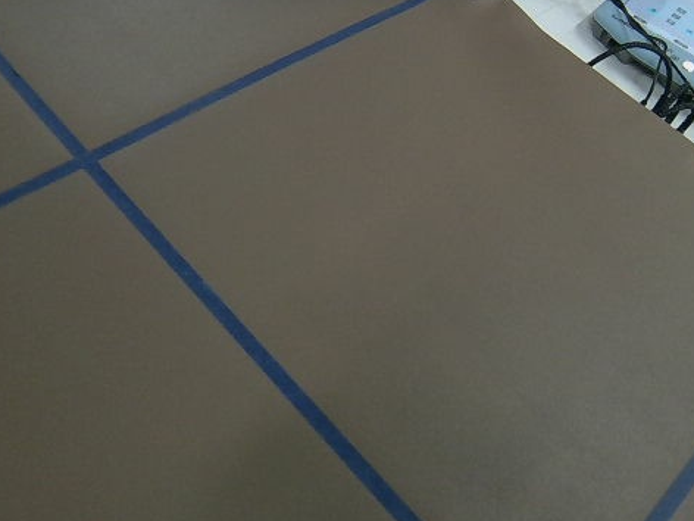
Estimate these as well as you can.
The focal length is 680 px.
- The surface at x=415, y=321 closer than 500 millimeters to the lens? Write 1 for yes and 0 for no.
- 1
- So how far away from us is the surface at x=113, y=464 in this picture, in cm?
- 34.6 centimeters
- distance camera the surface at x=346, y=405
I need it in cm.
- 38.4 centimeters
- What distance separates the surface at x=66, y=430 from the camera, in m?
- 0.352 meters
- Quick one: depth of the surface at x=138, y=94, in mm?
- 486 millimeters
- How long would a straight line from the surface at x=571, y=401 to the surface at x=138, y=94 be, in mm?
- 357 millimeters
